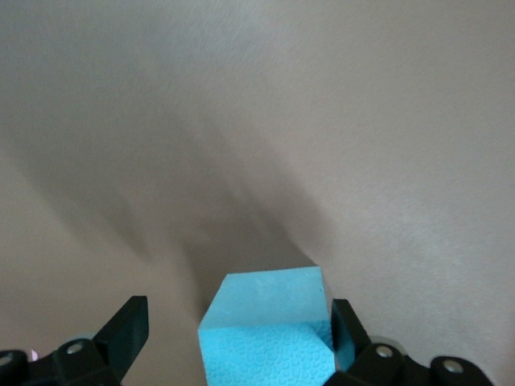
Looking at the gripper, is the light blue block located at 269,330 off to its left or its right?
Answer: right
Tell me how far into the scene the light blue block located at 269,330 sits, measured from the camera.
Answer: ~13.3 cm
